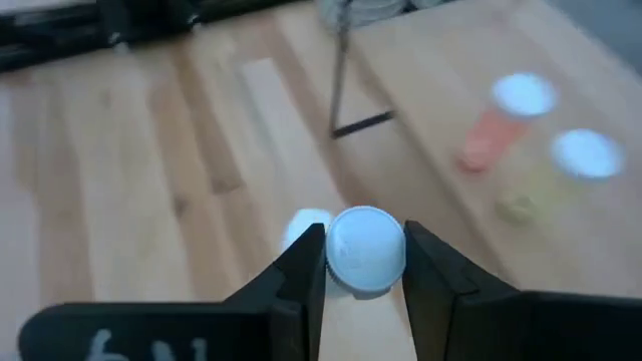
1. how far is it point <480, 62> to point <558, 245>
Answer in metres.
The distance is about 0.152m.
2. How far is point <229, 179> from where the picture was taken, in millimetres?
Maybe 373mm.
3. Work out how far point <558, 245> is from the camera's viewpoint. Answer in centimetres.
The camera is 19.2cm from point <558, 245>.
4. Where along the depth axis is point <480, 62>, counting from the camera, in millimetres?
Estimated at 262mm.
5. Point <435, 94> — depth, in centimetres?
24.4cm, roughly.
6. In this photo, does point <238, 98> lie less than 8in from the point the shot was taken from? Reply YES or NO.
NO.
